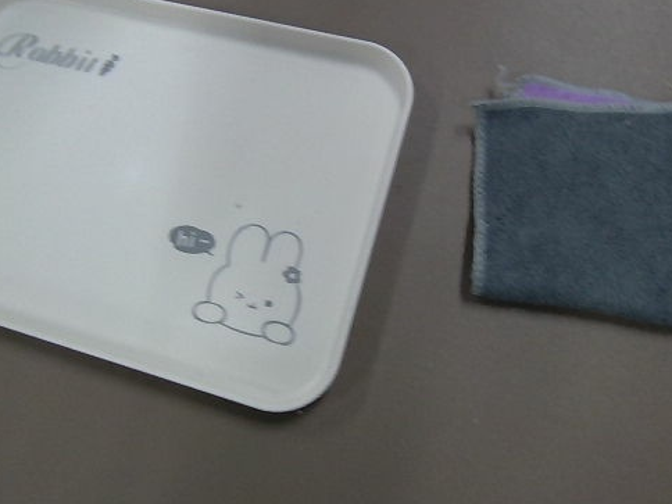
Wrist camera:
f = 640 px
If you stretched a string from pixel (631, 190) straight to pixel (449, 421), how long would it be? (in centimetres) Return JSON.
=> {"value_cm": 15.6}
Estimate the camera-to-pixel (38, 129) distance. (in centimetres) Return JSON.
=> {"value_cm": 40.0}
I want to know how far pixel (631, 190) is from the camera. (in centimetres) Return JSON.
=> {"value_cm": 35.1}
